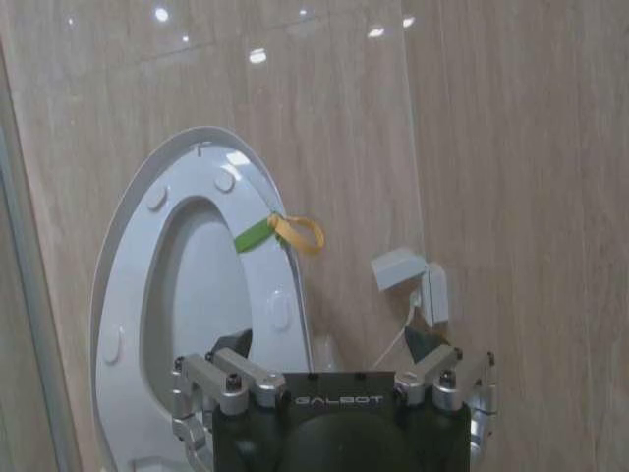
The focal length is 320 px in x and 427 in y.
The z-distance from the camera to the spot at pixel column 118, row 393 is 52.9 centimetres.
The z-distance from the camera to the spot at pixel column 315, row 103 is 82.7 centimetres.
The z-distance from the camera to the spot at pixel column 16, row 58 is 85.3 centimetres.
The z-distance from the camera to the spot at pixel column 285, row 69 is 83.0 centimetres.
The z-distance from the camera to the spot at pixel column 26, row 61 is 85.2 centimetres.
The z-distance from the camera to the spot at pixel column 325, row 202 is 83.2 centimetres.
The distance between the camera and the spot at pixel column 138, row 204 comes out to 60.7 centimetres.
